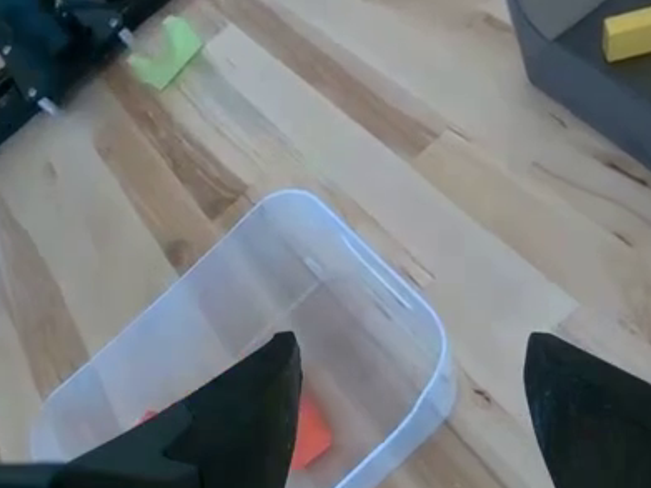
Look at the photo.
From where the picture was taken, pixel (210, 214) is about 0.427 meters away.
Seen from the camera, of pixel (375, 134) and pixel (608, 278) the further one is pixel (375, 134).
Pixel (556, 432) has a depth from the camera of 0.087 meters.
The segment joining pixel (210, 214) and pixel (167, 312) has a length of 0.140 meters.
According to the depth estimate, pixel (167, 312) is 0.301 meters from the camera.
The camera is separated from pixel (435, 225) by 0.344 meters.
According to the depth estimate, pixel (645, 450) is 0.063 meters from the camera.
